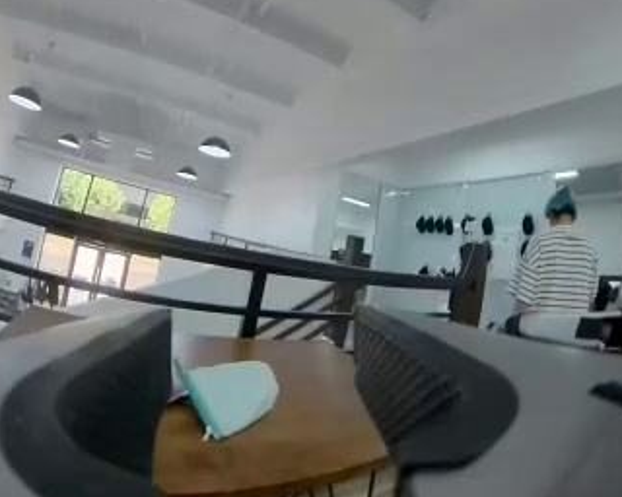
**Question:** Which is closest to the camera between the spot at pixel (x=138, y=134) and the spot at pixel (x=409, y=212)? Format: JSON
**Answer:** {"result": "spot at pixel (x=409, y=212)"}

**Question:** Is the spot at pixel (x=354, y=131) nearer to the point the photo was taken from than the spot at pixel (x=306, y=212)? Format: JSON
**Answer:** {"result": true}

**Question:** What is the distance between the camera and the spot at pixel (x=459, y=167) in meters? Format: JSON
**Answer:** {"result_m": 4.11}

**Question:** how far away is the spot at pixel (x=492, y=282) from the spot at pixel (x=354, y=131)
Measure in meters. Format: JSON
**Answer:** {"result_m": 2.71}

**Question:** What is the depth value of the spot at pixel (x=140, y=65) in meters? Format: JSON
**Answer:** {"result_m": 3.85}

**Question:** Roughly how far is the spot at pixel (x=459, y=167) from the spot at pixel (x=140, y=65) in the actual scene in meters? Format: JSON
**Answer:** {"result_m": 5.57}

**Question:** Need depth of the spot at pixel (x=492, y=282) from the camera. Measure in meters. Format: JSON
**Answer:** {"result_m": 3.80}

